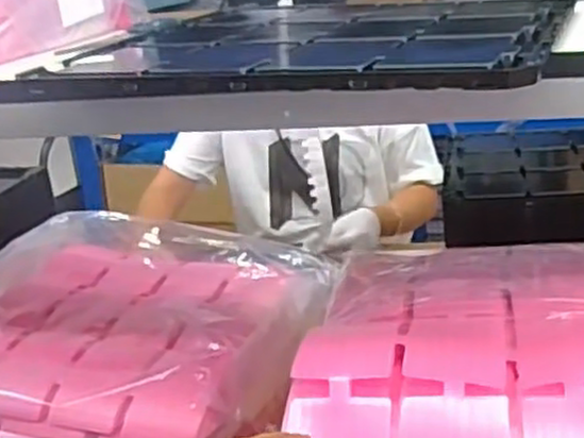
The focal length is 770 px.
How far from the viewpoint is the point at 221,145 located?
4.836 ft

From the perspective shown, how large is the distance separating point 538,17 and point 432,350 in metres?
0.296

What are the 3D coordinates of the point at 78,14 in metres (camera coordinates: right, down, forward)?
(-0.218, -0.211, 0.799)

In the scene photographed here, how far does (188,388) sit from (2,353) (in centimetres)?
22.0

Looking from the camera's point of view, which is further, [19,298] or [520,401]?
[19,298]

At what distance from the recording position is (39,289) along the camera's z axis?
0.915 m

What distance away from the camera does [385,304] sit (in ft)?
2.182

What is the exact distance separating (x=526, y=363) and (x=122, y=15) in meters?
0.594

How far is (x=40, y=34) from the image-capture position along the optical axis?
74.8 centimetres

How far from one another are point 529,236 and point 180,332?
1.408ft

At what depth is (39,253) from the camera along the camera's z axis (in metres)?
0.989

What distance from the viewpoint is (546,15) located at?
63.4cm

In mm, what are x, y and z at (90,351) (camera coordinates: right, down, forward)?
(-201, 132, 809)

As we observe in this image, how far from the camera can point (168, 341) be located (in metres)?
0.801

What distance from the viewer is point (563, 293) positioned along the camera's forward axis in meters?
0.623

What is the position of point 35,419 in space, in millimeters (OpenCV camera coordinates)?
(-239, 187, 761)

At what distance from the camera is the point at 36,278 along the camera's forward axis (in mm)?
940

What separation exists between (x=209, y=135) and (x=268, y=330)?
0.736m

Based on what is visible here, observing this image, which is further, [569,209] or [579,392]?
[569,209]

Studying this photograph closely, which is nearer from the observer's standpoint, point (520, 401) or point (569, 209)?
point (520, 401)

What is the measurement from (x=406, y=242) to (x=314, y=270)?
0.727 meters
